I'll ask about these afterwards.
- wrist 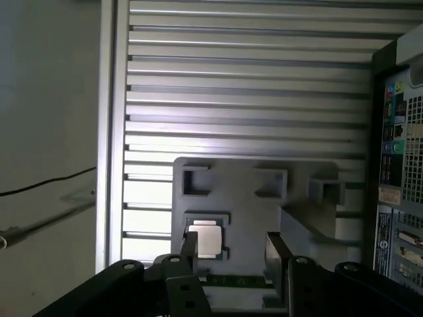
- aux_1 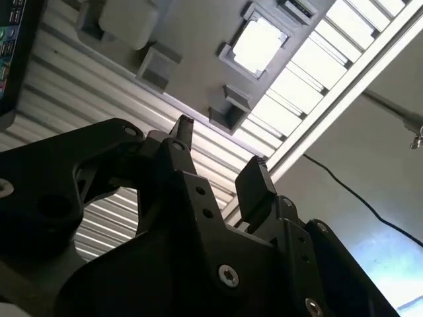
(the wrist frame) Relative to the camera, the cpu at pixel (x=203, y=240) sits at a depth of 0.331 m.
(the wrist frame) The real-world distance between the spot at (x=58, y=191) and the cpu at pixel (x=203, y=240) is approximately 1.115 m.
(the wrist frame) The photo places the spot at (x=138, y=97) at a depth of 0.349 m.
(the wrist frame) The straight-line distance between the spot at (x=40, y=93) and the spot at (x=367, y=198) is 1.348 m.
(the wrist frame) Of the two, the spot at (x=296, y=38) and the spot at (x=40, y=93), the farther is the spot at (x=40, y=93).
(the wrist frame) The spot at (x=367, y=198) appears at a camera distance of 0.338 m.
